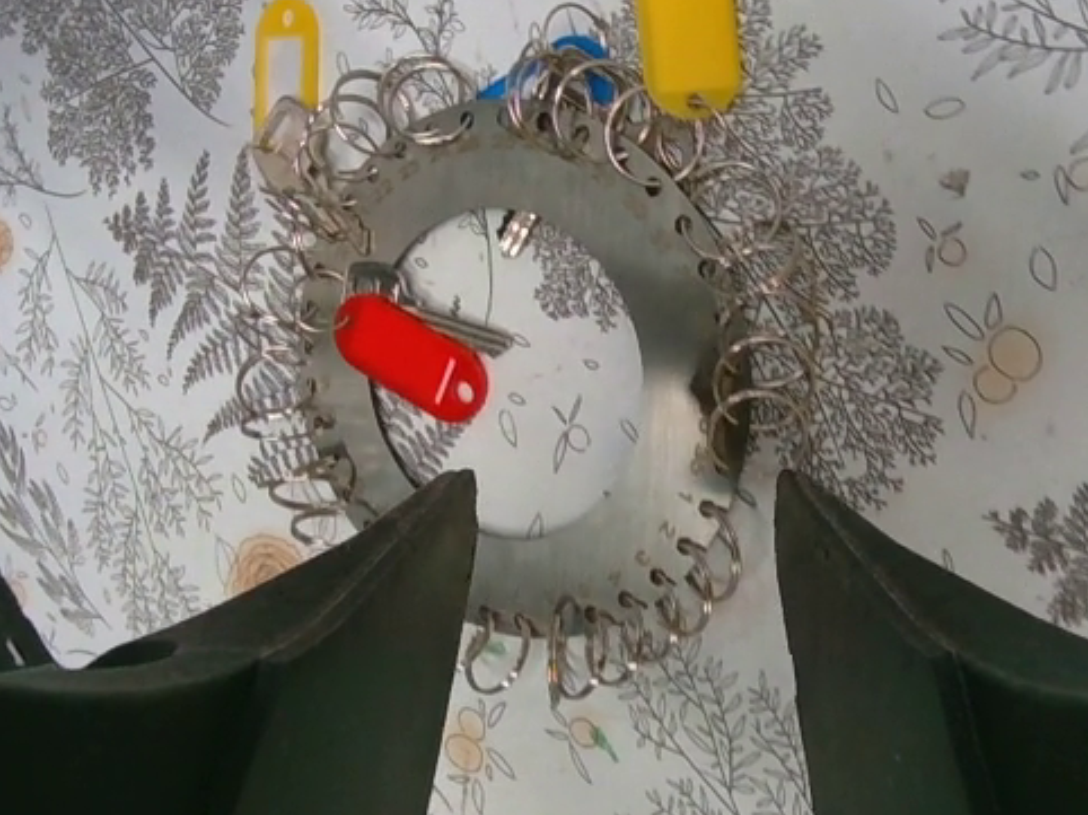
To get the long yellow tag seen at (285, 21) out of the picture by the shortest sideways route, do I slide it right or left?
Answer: Left
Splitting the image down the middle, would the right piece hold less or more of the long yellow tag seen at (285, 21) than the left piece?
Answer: Less
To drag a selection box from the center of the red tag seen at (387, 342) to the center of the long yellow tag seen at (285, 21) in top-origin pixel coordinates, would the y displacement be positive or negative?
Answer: Negative
